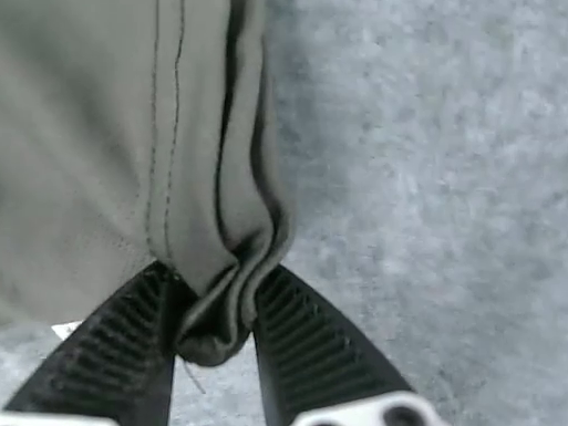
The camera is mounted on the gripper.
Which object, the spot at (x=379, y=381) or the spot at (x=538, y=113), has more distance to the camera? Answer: the spot at (x=538, y=113)
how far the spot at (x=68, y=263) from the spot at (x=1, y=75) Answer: ~5.4 cm
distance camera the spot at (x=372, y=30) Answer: ~15.3 cm
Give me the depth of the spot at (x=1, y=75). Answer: ~12.5 cm
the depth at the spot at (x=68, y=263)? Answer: ~14.0 cm
